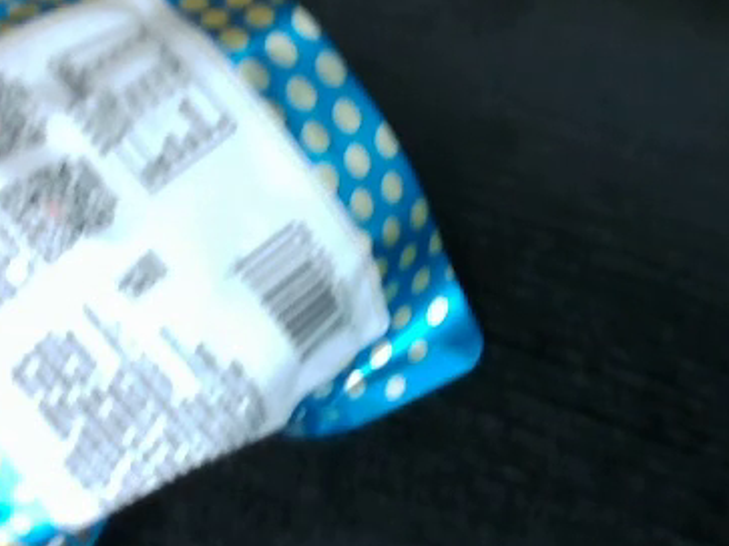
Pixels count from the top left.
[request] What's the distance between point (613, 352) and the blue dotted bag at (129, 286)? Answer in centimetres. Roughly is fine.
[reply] 12 centimetres
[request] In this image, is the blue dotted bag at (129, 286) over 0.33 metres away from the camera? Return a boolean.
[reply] False
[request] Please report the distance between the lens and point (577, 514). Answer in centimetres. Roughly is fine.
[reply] 30 centimetres
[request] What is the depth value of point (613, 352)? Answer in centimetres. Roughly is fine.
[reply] 30 centimetres
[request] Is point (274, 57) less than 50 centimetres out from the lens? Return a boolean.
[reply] True
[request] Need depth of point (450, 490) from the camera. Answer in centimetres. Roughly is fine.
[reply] 30 centimetres
